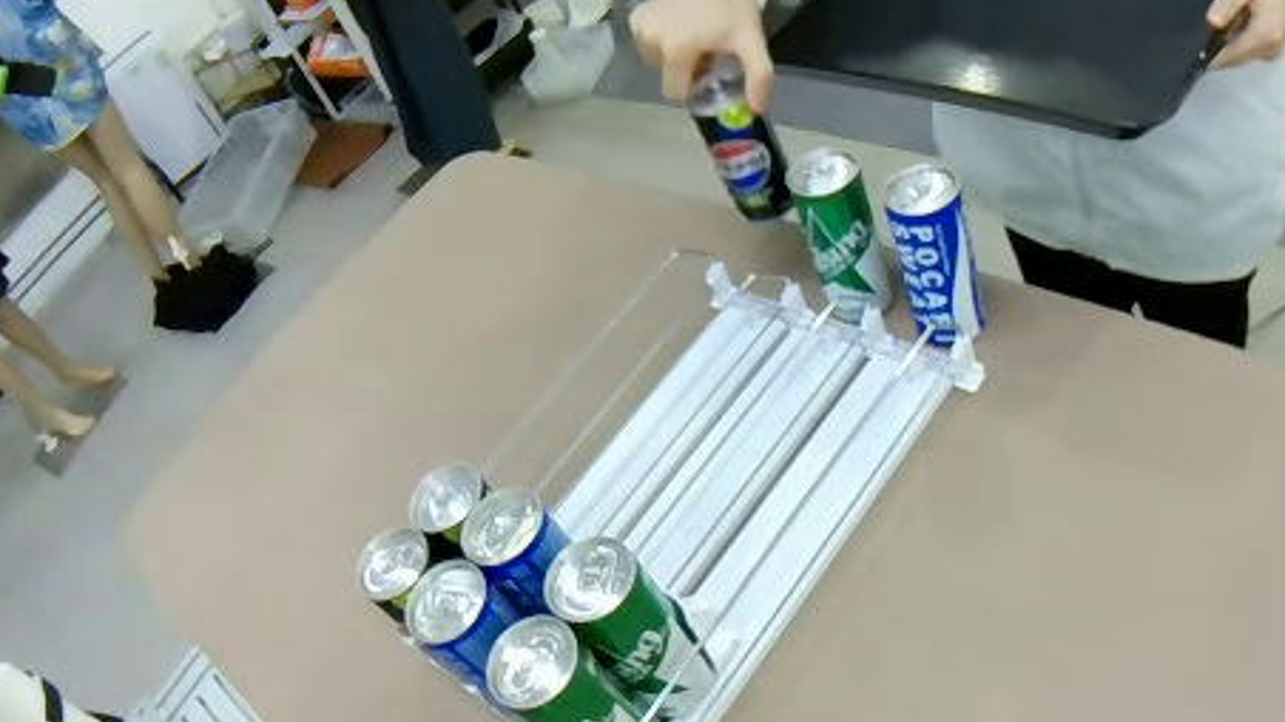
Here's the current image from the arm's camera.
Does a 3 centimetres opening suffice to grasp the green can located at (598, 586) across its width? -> No
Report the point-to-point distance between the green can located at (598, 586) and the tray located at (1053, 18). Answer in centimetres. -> ~46.0 centimetres
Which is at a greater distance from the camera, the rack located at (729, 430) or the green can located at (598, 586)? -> The rack
